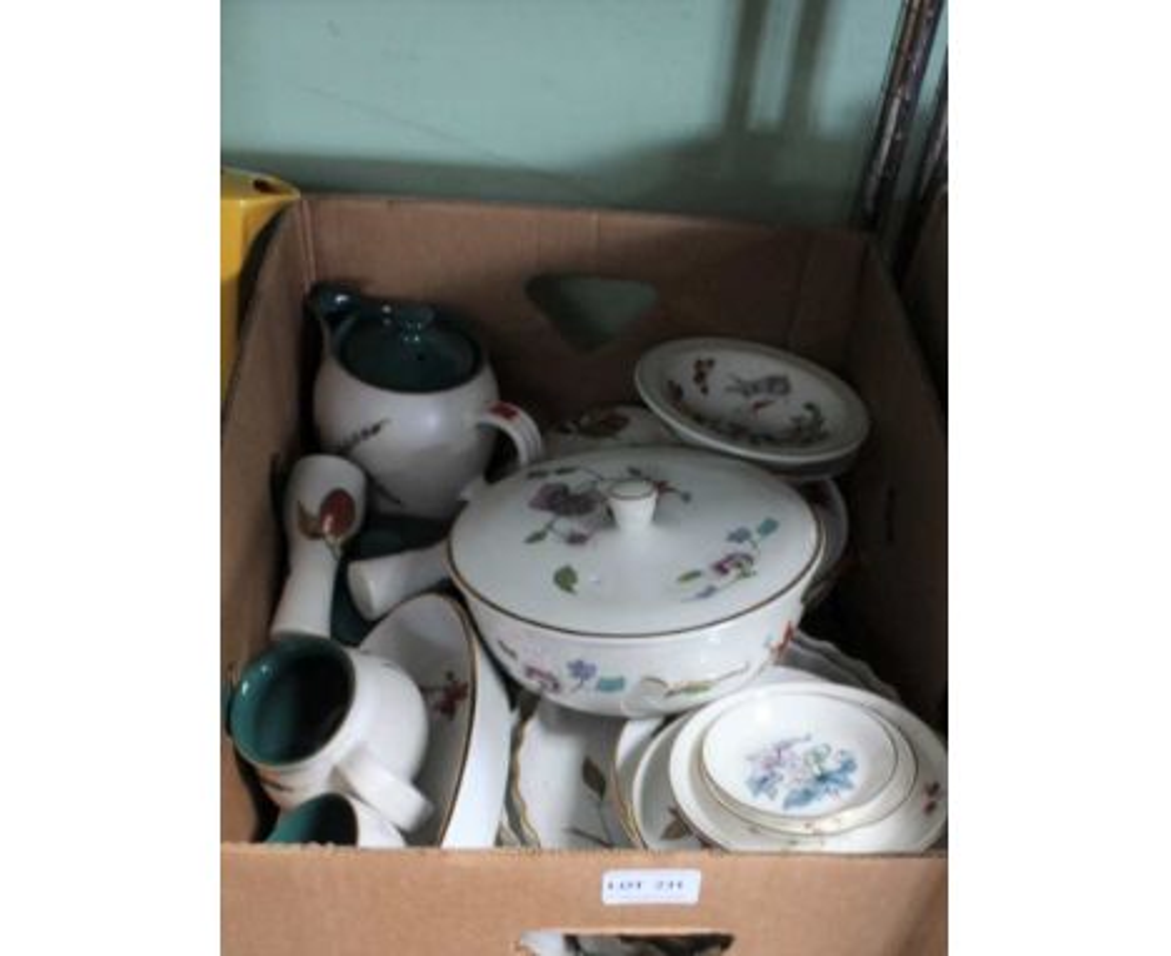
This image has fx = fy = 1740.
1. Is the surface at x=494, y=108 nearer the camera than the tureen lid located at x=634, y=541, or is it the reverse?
tureen lid located at x=634, y=541
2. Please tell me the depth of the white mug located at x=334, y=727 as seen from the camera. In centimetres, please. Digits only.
99.5
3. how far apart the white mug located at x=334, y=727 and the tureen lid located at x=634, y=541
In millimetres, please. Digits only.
207
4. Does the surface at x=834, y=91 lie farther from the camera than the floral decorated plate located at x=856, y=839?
Yes.
